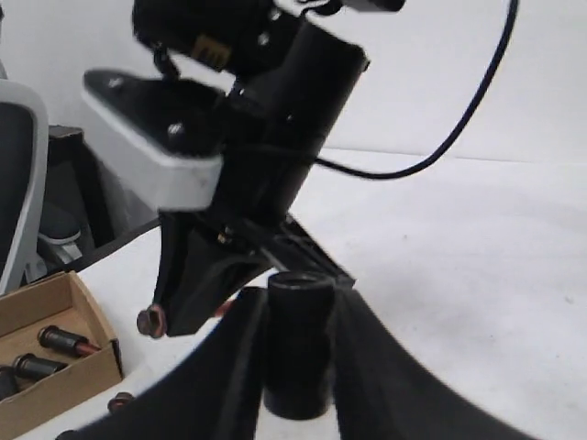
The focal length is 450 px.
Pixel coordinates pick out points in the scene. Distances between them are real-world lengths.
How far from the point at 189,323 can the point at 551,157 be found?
65.9 centimetres

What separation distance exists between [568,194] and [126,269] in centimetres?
58.0

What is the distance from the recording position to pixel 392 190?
2.265 ft

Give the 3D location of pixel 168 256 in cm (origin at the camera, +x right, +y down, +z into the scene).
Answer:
(-6.8, 3.0, 24.7)

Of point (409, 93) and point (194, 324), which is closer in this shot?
point (194, 324)

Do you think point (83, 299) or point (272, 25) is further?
point (83, 299)

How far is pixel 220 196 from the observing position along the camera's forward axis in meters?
0.221

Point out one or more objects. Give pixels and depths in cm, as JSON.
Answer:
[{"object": "black sleeve", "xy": [298, 335], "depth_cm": 10.6}]

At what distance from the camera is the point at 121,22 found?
1117mm

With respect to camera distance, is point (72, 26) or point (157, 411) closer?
point (157, 411)

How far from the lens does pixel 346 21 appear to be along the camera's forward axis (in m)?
0.795

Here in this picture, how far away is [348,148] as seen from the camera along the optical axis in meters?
0.909

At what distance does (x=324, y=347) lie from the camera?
107mm

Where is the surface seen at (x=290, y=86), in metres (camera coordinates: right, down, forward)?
(-0.002, -0.053, 0.210)

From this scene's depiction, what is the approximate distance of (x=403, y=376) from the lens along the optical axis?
0.253 ft

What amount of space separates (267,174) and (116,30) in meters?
1.094

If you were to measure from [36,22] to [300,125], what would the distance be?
139.2 cm

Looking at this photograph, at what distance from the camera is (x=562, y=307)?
1.323ft
